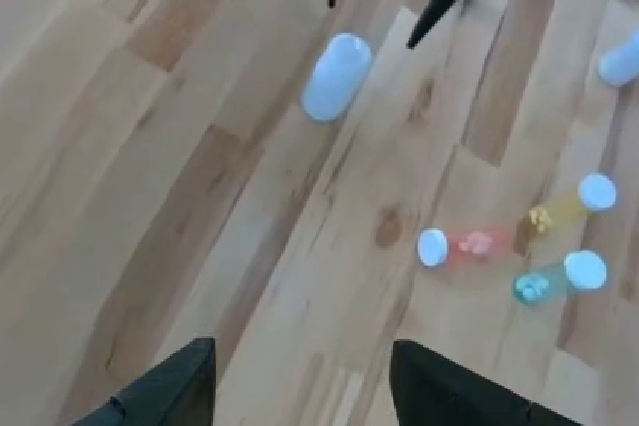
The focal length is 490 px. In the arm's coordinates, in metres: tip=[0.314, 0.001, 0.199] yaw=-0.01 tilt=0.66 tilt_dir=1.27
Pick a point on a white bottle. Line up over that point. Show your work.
White bottle: pixel (341, 70)
Spot straight below the gripper: (211, 401)
Gap right in the picture ≈ 0.074 m
Gap up in the picture ≈ 0.215 m
Picture right, in the arm's axes = (cos(yaw), sin(yaw)) = (cos(-0.01), sin(-0.01)) = (1.000, -0.010)
Picture up, in the arm's axes = (-sin(yaw), cos(yaw)) = (0.010, 1.000)
Move = gap right × picture right + gap up × picture up = 0.074 × (1.000, -0.010) + 0.215 × (0.010, 1.000) = (0.076, 0.214) m
New position = tip + move = (0.314, 0.001) + (0.076, 0.214) = (0.390, 0.215) m
Length of the move = √(0.076² + 0.214²) = 0.227 m
Lined up already (within 0.02 m)? 0.227 ≥ 0.02, so no
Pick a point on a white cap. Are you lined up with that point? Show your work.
White cap: pixel (584, 263)
Spot straight below the gripper: (211, 401)
Gap right in the picture ≈ 0.239 m
Gap up in the picture ≈ 0.088 m
Picture right, in the arm's axes = (cos(yaw), sin(yaw)) = (cos(-0.01), sin(-0.01)) = (1.000, -0.010)
Picture up, in the arm's axes = (-sin(yaw), cos(yaw)) = (0.010, 1.000)
Move = gap right × picture right + gap up × picture up = 0.239 × (1.000, -0.010) + 0.088 × (0.010, 1.000) = (0.240, 0.086) m
New position = tip + move = (0.314, 0.001) + (0.240, 0.086) = (0.554, 0.087) m
Length of the move = √(0.240² + 0.086²) = 0.255 m
Lined up (within 0.02 m)? 0.255 ≥ 0.02, so no
